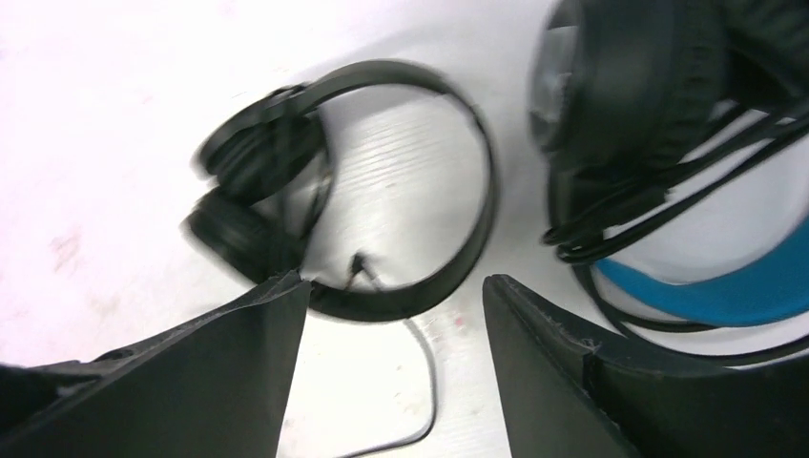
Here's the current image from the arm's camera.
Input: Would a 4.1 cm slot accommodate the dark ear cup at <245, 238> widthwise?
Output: yes
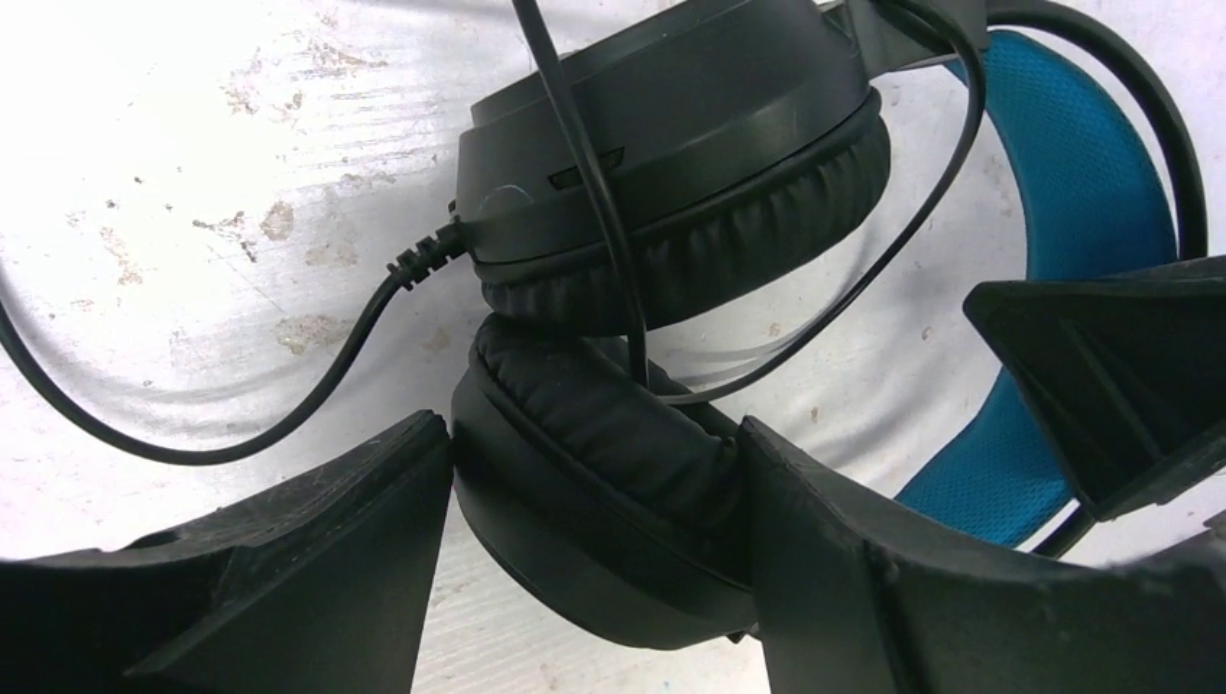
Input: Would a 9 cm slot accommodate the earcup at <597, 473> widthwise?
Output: yes
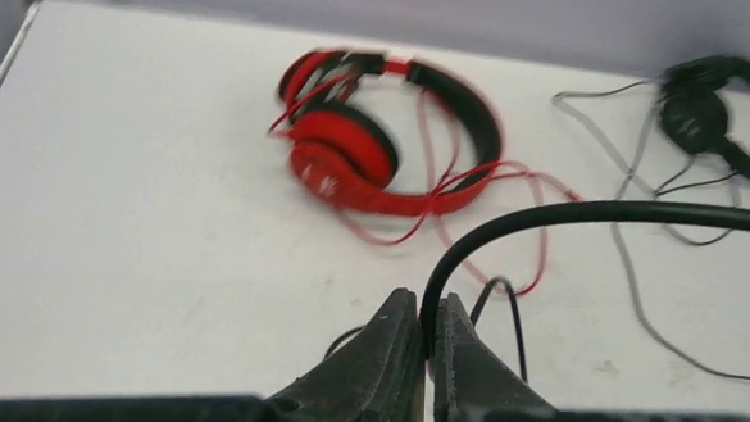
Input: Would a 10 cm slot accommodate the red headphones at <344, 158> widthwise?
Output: no
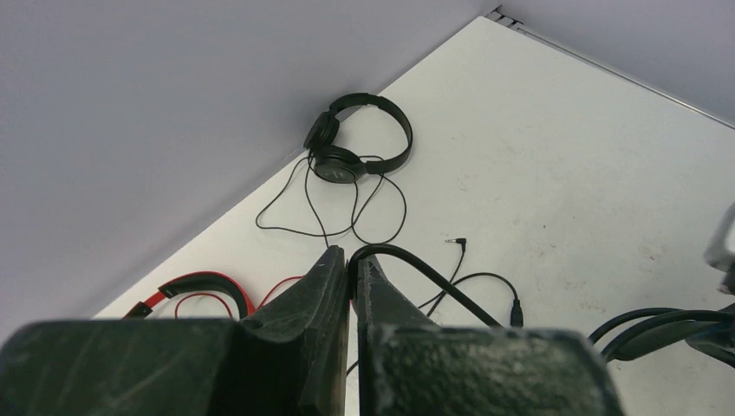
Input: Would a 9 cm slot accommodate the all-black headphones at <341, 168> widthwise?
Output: no
